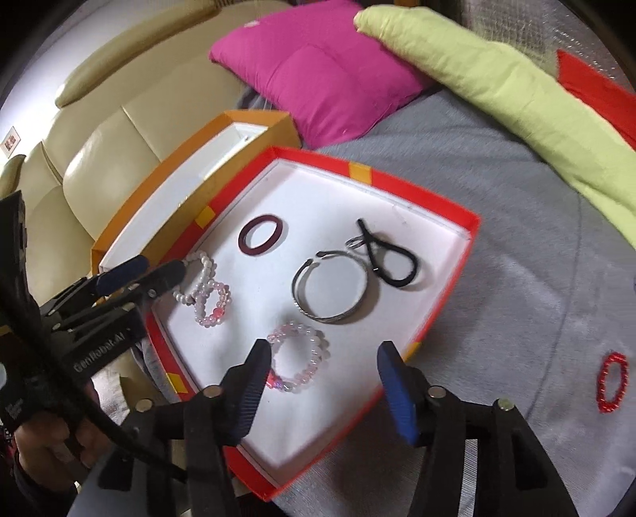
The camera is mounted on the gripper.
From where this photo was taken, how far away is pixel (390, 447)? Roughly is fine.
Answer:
134 mm
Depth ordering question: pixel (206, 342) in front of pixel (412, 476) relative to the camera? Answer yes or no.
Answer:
no
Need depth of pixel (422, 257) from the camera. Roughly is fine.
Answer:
187 mm
